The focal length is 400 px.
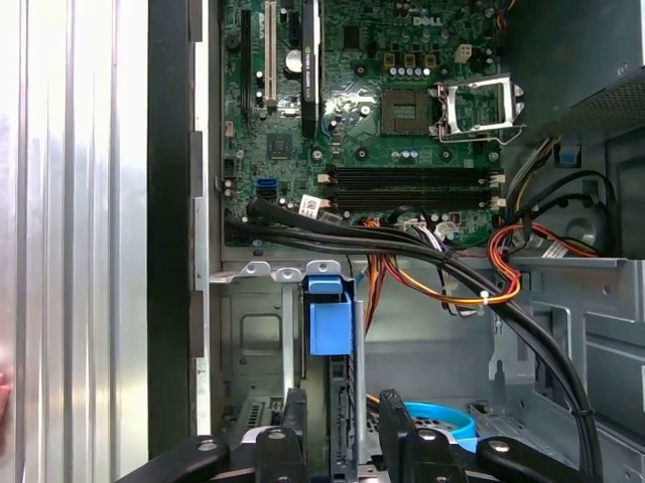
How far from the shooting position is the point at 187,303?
0.182 metres

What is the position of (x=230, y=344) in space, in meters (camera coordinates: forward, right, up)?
(0.347, -0.081, -0.086)

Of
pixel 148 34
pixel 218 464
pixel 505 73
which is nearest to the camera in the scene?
pixel 218 464

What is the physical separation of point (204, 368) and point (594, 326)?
0.230m

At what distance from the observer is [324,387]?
0.675 ft

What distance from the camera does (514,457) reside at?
0.332ft

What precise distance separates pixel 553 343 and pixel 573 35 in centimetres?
20.6

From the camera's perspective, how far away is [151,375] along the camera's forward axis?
179mm

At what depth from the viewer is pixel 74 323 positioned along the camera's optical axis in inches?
13.68

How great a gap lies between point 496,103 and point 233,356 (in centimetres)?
31.9

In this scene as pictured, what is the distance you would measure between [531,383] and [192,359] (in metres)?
0.259

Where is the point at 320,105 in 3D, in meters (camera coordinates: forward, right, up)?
(0.311, -0.001, 0.110)

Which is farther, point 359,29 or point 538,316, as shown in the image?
point 359,29

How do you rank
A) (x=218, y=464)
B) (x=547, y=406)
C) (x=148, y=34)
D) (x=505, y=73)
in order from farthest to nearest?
(x=505, y=73) > (x=547, y=406) > (x=148, y=34) > (x=218, y=464)

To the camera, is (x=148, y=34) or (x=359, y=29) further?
(x=359, y=29)

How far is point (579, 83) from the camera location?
263 mm

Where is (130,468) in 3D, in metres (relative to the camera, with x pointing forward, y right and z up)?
(0.346, -0.169, -0.195)

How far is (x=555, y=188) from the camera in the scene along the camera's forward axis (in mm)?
336

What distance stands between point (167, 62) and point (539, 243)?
0.298 m

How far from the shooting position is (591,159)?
1.204 ft

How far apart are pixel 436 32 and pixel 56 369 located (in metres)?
0.449

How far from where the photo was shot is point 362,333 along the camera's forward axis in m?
0.213
